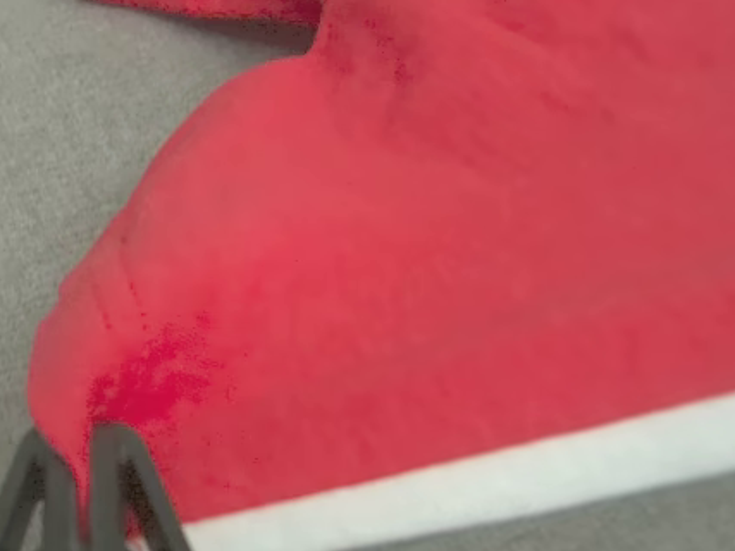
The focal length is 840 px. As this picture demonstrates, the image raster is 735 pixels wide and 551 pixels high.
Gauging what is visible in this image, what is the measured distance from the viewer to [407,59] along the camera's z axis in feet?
0.79

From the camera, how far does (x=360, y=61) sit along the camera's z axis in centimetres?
24.2

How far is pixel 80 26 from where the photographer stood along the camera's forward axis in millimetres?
268

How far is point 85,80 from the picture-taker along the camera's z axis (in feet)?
0.83

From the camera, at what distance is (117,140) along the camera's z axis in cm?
24.2
